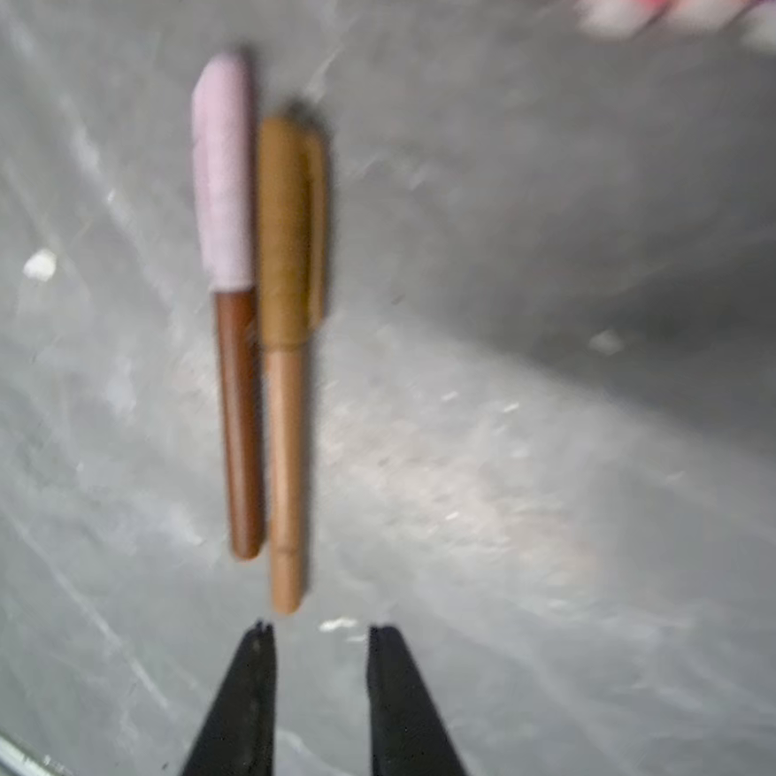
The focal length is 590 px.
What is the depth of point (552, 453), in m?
0.16
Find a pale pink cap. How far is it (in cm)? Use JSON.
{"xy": [226, 173], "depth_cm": 16.3}
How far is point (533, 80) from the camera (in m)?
0.14
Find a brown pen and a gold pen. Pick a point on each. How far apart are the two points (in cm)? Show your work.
Brown pen: at (243, 430), depth ≈ 17.7 cm
Gold pen: at (285, 467), depth ≈ 17.5 cm
Difference across the image ≈ 1.6 cm
Depth difference = 17.7 - 17.5 = 0.2 cm
Total distance = √(difference across the image² + depth difference²) = √(1.6² + 0.2²) = 1.6 cm
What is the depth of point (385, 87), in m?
0.15
